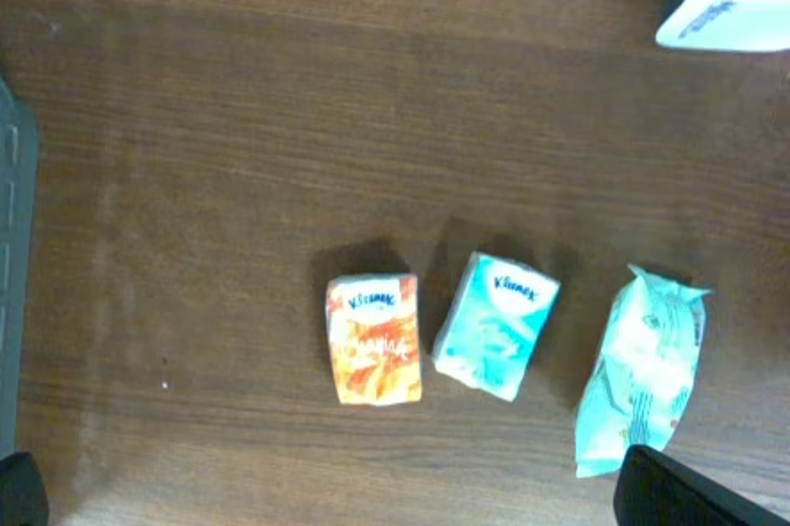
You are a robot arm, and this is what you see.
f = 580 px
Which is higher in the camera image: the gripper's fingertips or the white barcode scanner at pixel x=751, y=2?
the white barcode scanner at pixel x=751, y=2
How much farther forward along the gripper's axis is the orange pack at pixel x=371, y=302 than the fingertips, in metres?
0.232 metres
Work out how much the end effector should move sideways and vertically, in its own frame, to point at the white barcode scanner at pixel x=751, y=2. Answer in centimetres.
right: 21.8 centimetres, then up: 7.0 centimetres
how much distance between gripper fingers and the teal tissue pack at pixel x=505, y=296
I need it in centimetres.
26.4 centimetres
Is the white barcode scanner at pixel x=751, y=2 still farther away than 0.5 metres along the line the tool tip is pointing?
no
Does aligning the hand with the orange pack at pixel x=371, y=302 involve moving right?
yes
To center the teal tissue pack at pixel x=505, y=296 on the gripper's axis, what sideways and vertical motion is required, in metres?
right: 0.099 metres, then down: 0.087 metres
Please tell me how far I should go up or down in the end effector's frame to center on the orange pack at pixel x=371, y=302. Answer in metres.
down: 0.092 metres
